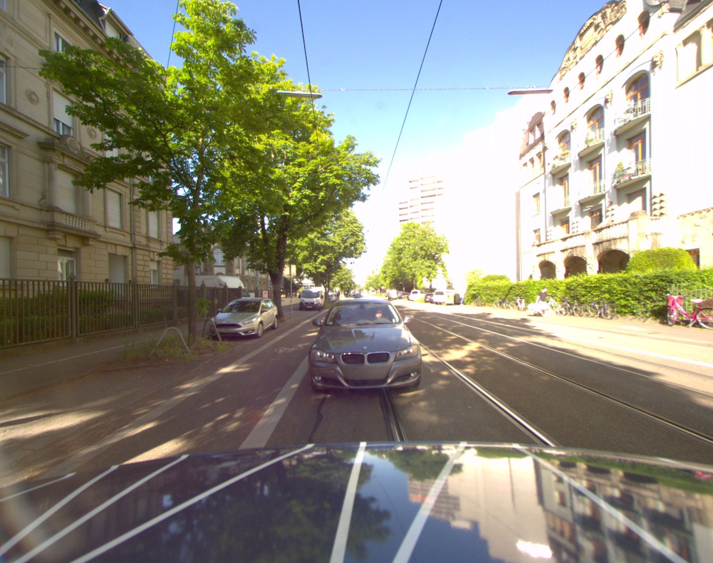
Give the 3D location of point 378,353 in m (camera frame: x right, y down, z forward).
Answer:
(0.33, 1.04, 4.24)

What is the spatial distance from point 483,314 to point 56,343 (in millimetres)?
20977

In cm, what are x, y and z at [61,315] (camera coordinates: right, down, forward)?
(-988, 116, 1020)

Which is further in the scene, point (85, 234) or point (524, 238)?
point (524, 238)

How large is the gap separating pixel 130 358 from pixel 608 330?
603 inches

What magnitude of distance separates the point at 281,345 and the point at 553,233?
83.3 ft

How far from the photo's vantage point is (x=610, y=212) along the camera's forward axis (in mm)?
19464

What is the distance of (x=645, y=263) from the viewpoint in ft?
41.0

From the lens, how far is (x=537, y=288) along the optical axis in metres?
19.0

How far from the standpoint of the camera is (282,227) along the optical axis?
16.0 m

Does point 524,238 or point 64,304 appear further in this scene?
point 524,238

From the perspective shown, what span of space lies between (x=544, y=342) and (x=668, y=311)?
5.77 m

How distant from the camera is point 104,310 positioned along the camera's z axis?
11027 mm

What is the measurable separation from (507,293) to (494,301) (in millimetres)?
2267

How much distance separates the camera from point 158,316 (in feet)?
43.8

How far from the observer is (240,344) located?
417 inches

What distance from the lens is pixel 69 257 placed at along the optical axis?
1585 cm

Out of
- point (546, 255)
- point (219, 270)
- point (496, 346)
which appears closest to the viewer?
point (496, 346)

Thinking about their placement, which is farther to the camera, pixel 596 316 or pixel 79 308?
pixel 596 316

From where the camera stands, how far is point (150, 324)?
504 inches

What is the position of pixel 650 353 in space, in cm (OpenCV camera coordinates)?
(742, 182, 719)

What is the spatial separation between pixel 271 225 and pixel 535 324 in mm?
14628

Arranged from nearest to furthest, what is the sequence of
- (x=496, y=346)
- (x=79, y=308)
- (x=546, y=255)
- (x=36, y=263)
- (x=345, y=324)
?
(x=345, y=324) < (x=496, y=346) < (x=79, y=308) < (x=36, y=263) < (x=546, y=255)
